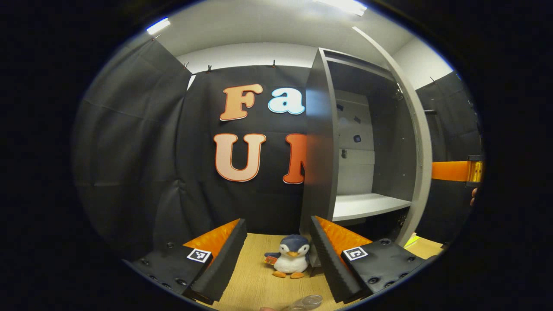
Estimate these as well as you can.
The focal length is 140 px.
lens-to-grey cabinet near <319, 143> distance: 424 millimetres
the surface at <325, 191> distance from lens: 335 millimetres
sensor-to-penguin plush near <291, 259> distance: 340 millimetres
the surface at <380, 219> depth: 430 millimetres
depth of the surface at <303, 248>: 338 millimetres
